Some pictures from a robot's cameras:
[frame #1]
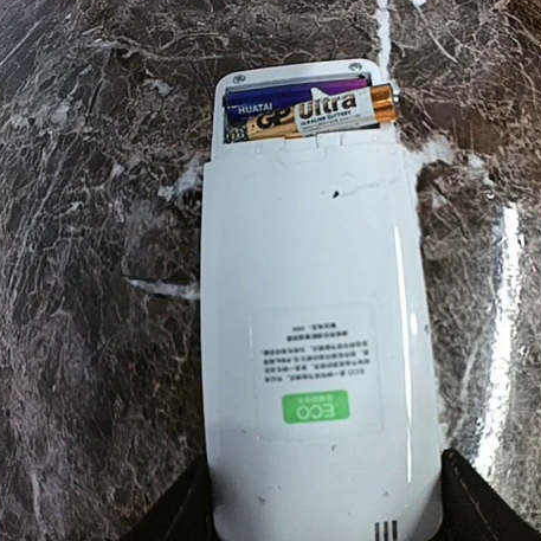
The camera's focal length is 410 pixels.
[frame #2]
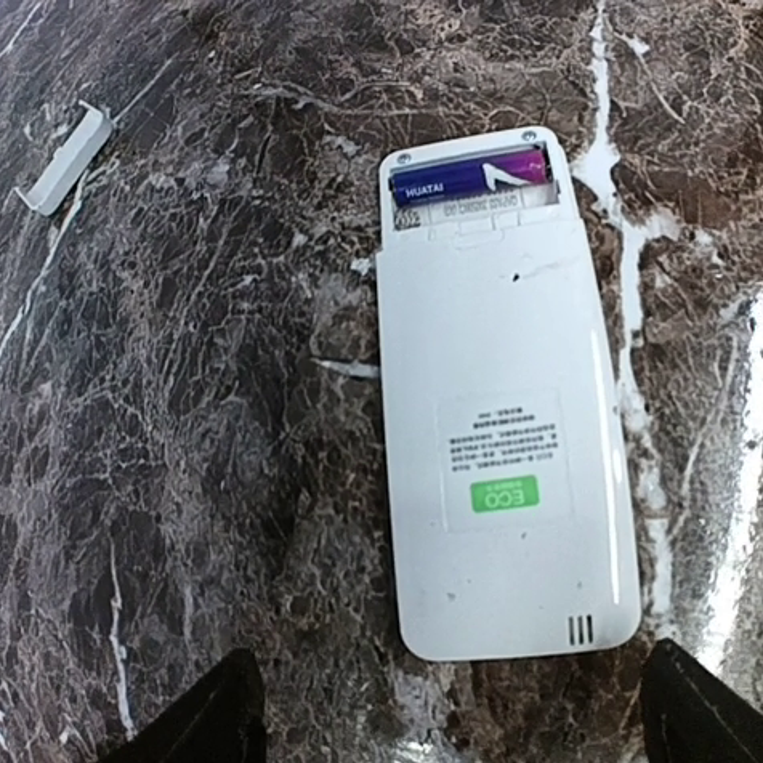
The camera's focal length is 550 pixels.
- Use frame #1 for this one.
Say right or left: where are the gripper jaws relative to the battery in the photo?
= left
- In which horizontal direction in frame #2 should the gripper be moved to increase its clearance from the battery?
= left
